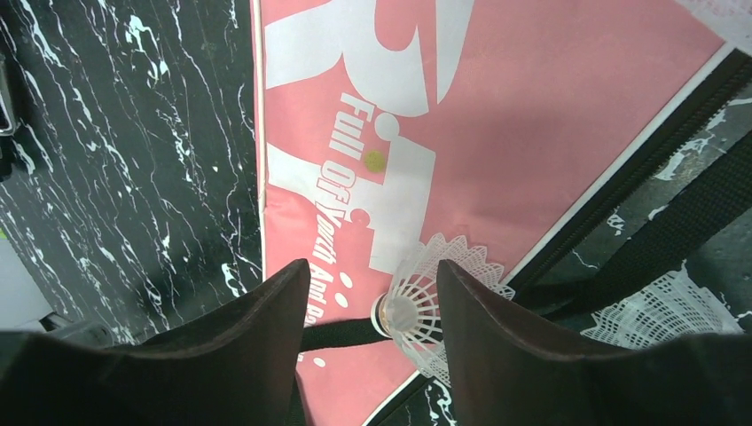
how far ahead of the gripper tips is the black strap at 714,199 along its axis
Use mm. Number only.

16

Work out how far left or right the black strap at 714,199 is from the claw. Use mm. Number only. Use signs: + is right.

128

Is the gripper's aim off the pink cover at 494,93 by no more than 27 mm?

No.

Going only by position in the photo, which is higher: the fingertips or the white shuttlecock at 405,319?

The fingertips.

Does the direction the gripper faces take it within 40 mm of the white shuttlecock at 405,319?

No.

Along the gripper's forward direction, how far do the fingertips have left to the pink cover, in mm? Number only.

53

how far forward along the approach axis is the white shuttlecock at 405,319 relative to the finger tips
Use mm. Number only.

8

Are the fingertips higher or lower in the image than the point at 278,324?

Higher.

